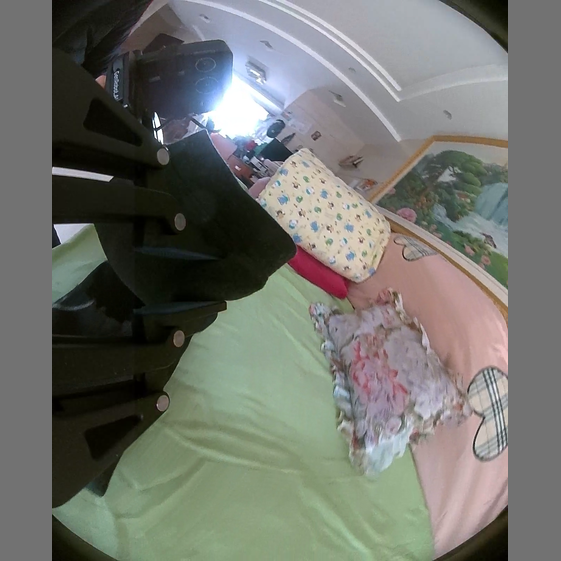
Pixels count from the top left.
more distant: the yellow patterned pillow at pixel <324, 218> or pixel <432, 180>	Pixel <432, 180>.
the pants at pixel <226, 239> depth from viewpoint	11.8 cm.
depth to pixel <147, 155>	6.1 cm.
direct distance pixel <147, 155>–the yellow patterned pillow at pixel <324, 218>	69.7 cm.
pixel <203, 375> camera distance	23.7 cm.
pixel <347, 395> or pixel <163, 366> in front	Pixel <163, 366>.
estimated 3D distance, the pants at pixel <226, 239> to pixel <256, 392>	23.6 cm.
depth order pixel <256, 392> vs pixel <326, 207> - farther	Pixel <326, 207>.
